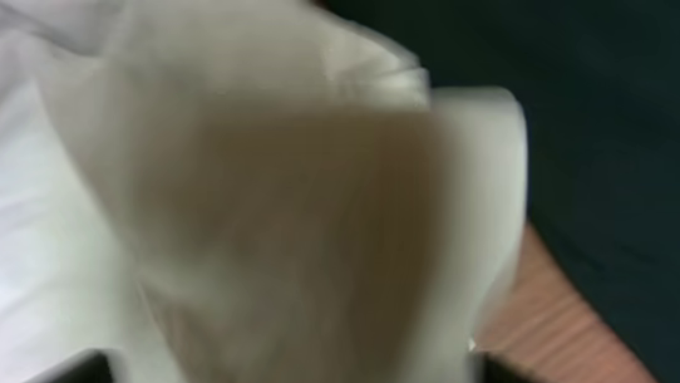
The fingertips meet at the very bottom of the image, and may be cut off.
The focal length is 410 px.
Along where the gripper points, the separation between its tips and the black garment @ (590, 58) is 131 mm.
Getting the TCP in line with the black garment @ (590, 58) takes 138 mm to the right and 64 mm up.
